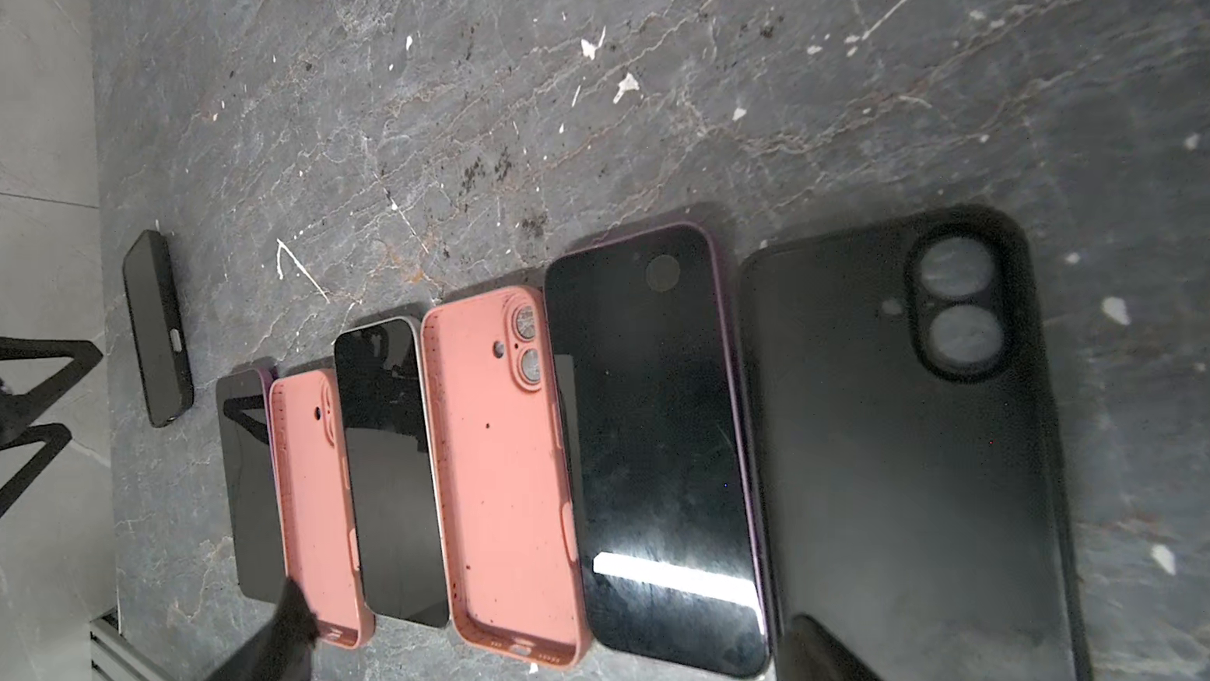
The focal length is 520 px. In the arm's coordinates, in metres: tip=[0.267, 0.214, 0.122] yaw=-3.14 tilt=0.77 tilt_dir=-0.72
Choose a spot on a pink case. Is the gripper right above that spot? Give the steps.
Pink case: pixel (493, 413)
Going straight down, the gripper lands at: (720, 496)
Offset right in the image ≈ -0.104 m
Offset up in the image ≈ 0.020 m
Image right, in the arm's axes = (cos(yaw), sin(yaw)) = (cos(-3.14), sin(-3.14)) = (-1.000, -0.002)
Image up, in the arm's axes = (-sin(yaw), cos(yaw)) = (0.002, -1.000)
Move = offset right * image right + offset up * image up = -0.104 * (-1.000, -0.002) + 0.020 * (0.002, -1.000) = (0.104, -0.020) m
New position = tip + move = (0.267, 0.214) + (0.104, -0.020) = (0.371, 0.194) m
Length of the move = sqrt(0.104^2 + (-0.020)^2) = 0.106 m
Lined up (within 0.02 m)? 0.106 >= 0.02, so no
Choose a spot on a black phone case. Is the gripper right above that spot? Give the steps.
Black phone case: pixel (908, 459)
Going straight down, the gripper lands at: (720, 496)
Offset right in the image ≈ 0.054 m
Offset up in the image ≈ 0.017 m
Image right, in the arm's axes = (cos(yaw), sin(yaw)) = (cos(-3.14), sin(-3.14)) = (-1.000, -0.002)
Image up, in the arm's axes = (-sin(yaw), cos(yaw)) = (0.002, -1.000)
Move = offset right * image right + offset up * image up = 0.054 * (-1.000, -0.002) + 0.017 * (0.002, -1.000) = (-0.054, -0.017) m
New position = tip + move = (0.267, 0.214) + (-0.054, -0.017) = (0.213, 0.197) m
Length of the move = sqrt((-0.054)^2 + (-0.017)^2) = 0.057 m
Lined up (within 0.02 m)? 0.057 >= 0.02, so no
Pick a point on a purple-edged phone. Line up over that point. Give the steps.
Purple-edged phone: pixel (638, 332)
Going straight down, the gripper lands at: (720, 496)
Offset right in the image ≈ -0.029 m
Offset up in the image ≈ 0.053 m
Image right, in the arm's axes = (cos(yaw), sin(yaw)) = (cos(-3.14), sin(-3.14)) = (-1.000, -0.002)
Image up, in the arm's axes = (-sin(yaw), cos(yaw)) = (0.002, -1.000)
Move = offset right * image right + offset up * image up = -0.029 * (-1.000, -0.002) + 0.053 * (0.002, -1.000) = (0.029, -0.053) m
New position = tip + move = (0.267, 0.214) + (0.029, -0.053) = (0.296, 0.161) m
Length of the move = sqrt(0.029^2 + (-0.053)^2) = 0.060 m
Lined up before the move (within 0.02 m)? 0.060 >= 0.02, so no
